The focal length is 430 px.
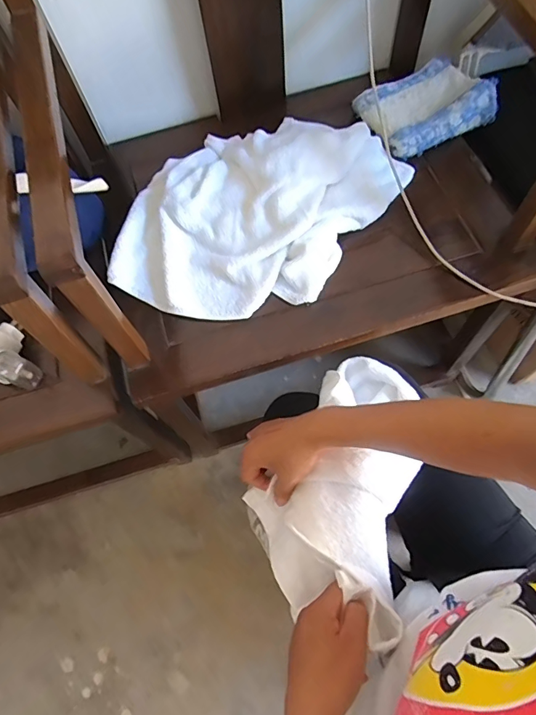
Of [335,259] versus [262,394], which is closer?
[335,259]

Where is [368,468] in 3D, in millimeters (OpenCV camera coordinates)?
(111, 122, 474)

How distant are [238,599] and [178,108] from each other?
891mm

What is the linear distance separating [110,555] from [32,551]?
0.17m

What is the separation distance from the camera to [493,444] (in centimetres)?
36.1

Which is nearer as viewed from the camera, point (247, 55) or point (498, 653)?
point (498, 653)

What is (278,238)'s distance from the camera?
0.58 meters

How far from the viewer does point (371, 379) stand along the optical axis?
54.4 cm

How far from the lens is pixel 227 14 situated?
595 millimetres

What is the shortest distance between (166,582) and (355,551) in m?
0.56

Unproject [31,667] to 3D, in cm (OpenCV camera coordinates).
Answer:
(-44.8, 58.5, 81.3)

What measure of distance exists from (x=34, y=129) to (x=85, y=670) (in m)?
0.91

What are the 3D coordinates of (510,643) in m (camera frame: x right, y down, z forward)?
(0.133, 0.157, 0.237)

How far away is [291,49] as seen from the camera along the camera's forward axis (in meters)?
0.69

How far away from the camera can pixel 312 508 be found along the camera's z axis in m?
0.46

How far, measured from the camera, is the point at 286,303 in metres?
0.58

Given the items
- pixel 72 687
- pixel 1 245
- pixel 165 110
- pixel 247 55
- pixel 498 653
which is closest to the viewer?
pixel 498 653

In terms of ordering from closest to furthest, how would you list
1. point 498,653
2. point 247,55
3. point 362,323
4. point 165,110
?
1. point 498,653
2. point 362,323
3. point 247,55
4. point 165,110

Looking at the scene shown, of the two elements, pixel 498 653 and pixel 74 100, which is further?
pixel 74 100

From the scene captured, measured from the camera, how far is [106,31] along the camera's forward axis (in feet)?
2.00

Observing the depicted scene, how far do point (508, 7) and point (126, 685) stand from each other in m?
1.17

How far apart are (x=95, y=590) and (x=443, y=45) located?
1.19m

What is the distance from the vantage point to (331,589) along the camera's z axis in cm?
39.7
